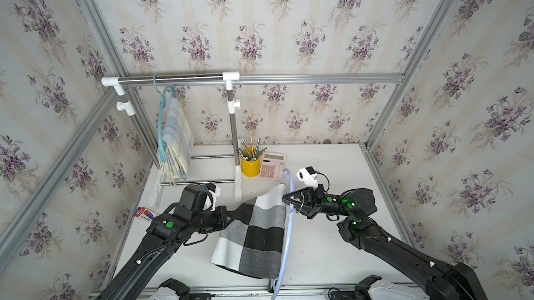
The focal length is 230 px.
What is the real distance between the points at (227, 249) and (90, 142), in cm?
56.0
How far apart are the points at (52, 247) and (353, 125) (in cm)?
131.3
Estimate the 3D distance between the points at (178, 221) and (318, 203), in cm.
35.1
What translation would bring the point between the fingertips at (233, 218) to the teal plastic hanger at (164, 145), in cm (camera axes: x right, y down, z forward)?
-24.1, -24.5, 2.7
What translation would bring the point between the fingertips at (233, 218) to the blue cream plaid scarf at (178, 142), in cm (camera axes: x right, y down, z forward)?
-21.7, -26.3, 10.2
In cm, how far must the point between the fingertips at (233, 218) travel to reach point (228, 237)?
7.0
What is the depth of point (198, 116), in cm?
115.0
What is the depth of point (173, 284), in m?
0.667
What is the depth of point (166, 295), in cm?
61.0
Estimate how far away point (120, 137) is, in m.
0.962
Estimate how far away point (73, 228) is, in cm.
72.1
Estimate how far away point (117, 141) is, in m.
0.942
